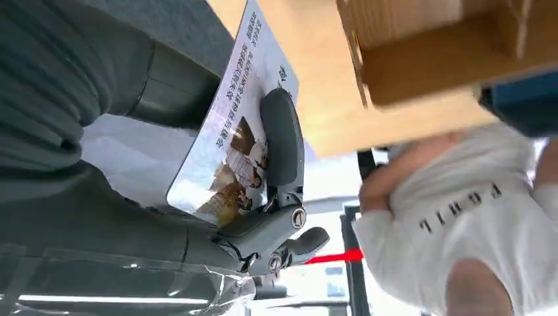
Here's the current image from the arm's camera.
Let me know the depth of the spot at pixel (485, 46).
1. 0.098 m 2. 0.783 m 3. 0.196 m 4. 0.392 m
3
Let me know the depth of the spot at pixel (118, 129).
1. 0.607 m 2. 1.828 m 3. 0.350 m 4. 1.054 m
2
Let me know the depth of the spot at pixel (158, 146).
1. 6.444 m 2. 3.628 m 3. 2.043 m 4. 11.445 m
3
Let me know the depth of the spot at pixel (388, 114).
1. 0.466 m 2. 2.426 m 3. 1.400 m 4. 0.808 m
1
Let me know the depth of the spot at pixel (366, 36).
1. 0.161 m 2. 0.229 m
2
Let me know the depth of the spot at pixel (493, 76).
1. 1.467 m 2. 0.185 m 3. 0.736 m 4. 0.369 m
2
